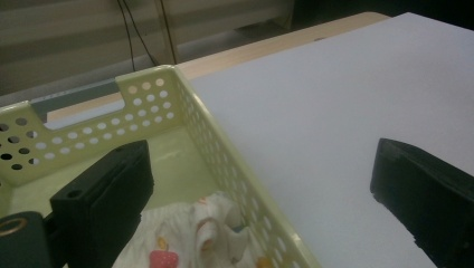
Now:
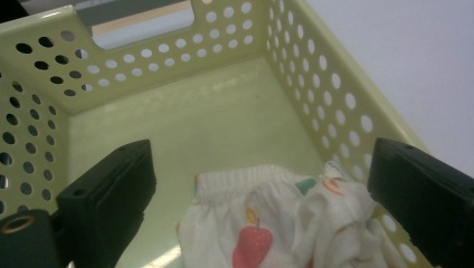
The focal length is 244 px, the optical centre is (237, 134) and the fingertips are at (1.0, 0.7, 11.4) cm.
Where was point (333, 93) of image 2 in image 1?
[211, 144]
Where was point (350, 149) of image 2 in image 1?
[235, 181]
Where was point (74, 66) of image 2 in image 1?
[24, 144]
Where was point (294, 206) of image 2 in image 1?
[190, 228]
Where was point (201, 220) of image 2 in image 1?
[123, 255]
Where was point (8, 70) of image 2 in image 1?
out of view
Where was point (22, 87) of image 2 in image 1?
out of view
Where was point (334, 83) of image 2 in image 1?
[210, 136]
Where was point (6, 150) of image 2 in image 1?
out of view
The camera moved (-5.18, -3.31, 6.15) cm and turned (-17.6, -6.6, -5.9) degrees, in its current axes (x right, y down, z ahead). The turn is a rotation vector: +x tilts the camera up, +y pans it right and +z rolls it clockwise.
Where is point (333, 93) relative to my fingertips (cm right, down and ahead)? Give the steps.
Match in image 1: (211, 144)
Lens distortion: small
With the camera's turn undone = (211, 144) rotated by (17.6, 6.6, 5.9) degrees = (242, 66)
Parallax in x = 242 - 333 = -91 px
Pixels from centre = 242 - 237 = 5 px
Depth = (focal length * move right - pixels from centre * move ahead) / parallax = (244 * (-5.18) - 5 * 6.15) / (-91) = (-1263.92 - 30.75) / (-91) = -1294.67 / (-91) = 14.2 cm
Right of the camera = (x - centre x) * depth / focal length = (333 - 237) * 14.2 / 244 = 5.6 cm
Down from the camera = (y - centre y) * depth / focal length = (93 - 134) * 14.2 / 244 = -2.4 cm
Offset = (right, down, depth) - fingertips = (5.6, -2.4, 14.2) - (1.0, 0.7, 11.4) = (4.6, -3.1, 2.8) cm
Would closing now pinch that exact spot? no
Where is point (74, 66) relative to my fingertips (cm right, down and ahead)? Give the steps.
Match in image 1: (24, 144)
Lens distortion: small
With the camera's turn undone = (24, 144) rotated by (17.6, 6.6, 5.9) degrees = (65, 50)
Parallax in y = 50 - 66 = -16 px
Pixels from centre = 50 - 134 = -84 px
Depth = (focal length * move down - pixels from centre * move ahead) / parallax = (244 * (-3.31) - (-84) * 6.15) / (-16) = (-807.64 - (-516.6)) / (-16) = -291.04 / (-16) = 18.2 cm
Right of the camera = (x - centre x) * depth / focal length = (74 - 237) * 18.2 / 244 = -12.2 cm
Down from the camera = (y - centre y) * depth / focal length = (66 - 134) * 18.2 / 244 = -5.1 cm
Offset = (right, down, depth) - fingertips = (-12.2, -5.1, 18.2) - (1.0, 0.7, 11.4) = (-13.2, -5.8, 6.8) cm
Would closing now pinch that exact spot? no
